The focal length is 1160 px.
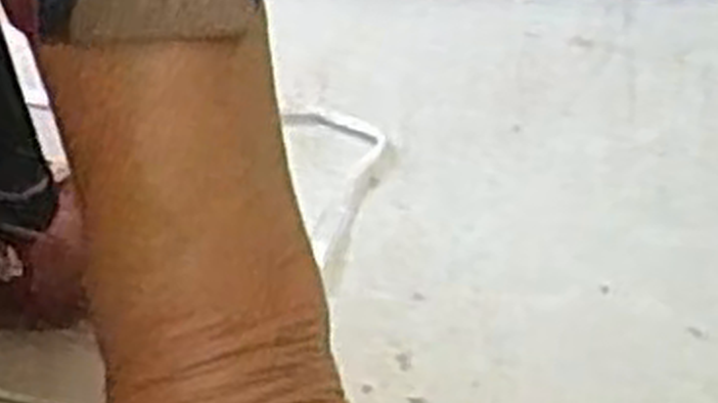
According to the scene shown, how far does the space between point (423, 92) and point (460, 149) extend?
4.2 centimetres

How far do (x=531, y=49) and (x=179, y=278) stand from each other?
396mm

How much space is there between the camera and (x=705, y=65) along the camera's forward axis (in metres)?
0.60

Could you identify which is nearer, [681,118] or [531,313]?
[531,313]

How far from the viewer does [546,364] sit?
504mm

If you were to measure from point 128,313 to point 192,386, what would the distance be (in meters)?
0.02

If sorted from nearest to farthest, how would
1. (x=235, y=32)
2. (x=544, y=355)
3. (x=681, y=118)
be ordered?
(x=235, y=32)
(x=544, y=355)
(x=681, y=118)

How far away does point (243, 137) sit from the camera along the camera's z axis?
266 mm

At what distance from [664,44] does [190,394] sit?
16.78 inches

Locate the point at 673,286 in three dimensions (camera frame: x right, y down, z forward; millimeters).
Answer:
(139, 37, 523)

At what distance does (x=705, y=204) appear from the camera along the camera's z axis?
21.51 inches

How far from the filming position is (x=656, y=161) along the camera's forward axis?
565 millimetres

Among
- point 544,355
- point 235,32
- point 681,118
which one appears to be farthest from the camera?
point 681,118

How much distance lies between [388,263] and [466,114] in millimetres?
99

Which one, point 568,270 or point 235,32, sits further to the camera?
point 568,270

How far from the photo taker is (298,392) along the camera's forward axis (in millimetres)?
267

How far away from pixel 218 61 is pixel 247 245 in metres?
0.04

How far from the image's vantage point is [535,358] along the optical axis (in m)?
0.51

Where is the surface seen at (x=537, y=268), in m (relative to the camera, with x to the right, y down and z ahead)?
(0.081, 0.030, 0.533)

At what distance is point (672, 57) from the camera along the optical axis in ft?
2.00

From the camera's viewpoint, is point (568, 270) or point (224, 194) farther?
point (568, 270)

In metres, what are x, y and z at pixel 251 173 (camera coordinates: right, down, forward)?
(-0.025, -0.007, 0.268)

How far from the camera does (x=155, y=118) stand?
0.26m
